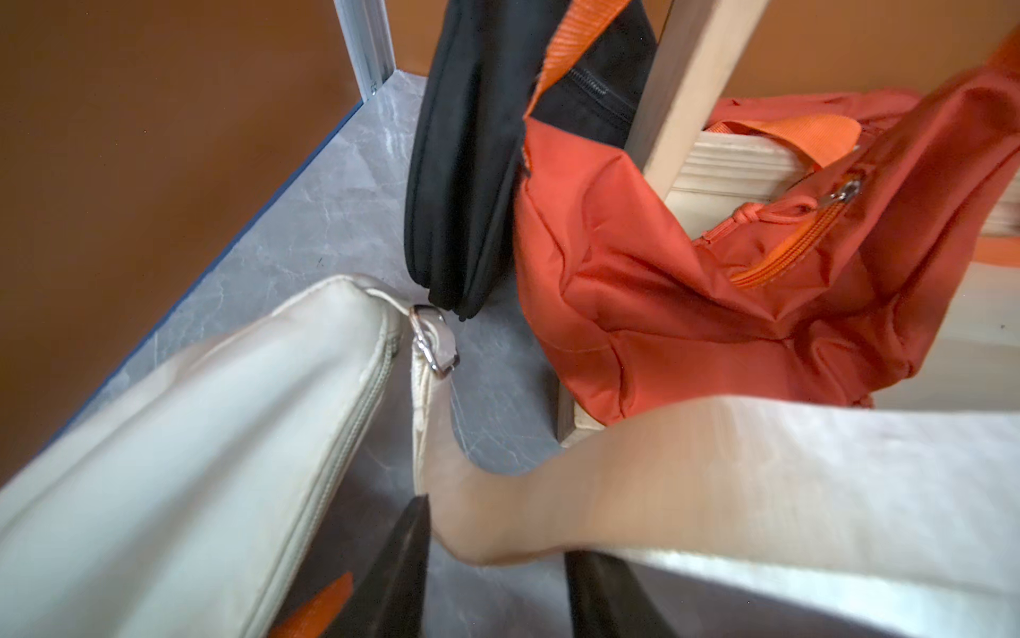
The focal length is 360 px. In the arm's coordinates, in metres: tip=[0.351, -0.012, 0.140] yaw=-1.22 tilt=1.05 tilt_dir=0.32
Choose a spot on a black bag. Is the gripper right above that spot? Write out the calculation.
Black bag: pixel (469, 165)
Going straight down, the gripper lands at: (487, 541)
Offset right in the picture ≈ -0.011 m
Offset up in the picture ≈ 0.097 m
Picture right, in the arm's axes = (cos(yaw), sin(yaw)) = (cos(-1.22), sin(-1.22)) = (0.344, -0.939)
Picture up, in the arm's axes = (-sin(yaw), cos(yaw)) = (0.939, 0.344)
Move = offset right × picture right + offset up × picture up = -0.011 × (0.344, -0.939) + 0.097 × (0.939, 0.344) = (0.087, 0.044) m
Target = tip + move = (0.351, -0.012) + (0.087, 0.044) = (0.438, 0.032) m
Distance to move = √(0.087² + 0.044²) = 0.097 m
Lined up (within 0.02 m)? 0.097 ≥ 0.02, so no
